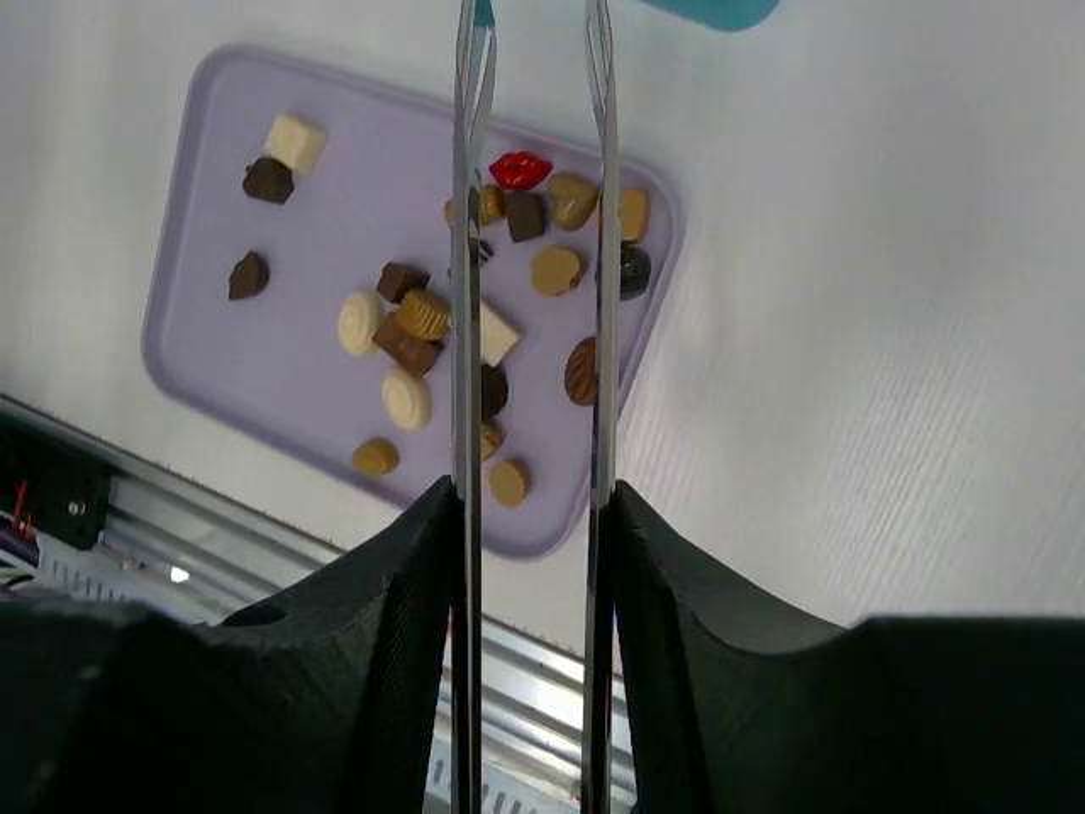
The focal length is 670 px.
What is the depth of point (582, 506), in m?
0.356
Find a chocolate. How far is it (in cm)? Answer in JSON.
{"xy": [268, 178], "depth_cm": 37.6}
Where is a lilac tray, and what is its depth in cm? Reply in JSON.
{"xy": [261, 363], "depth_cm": 41.2}
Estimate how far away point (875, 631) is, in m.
0.034
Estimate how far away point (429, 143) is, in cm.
35.9
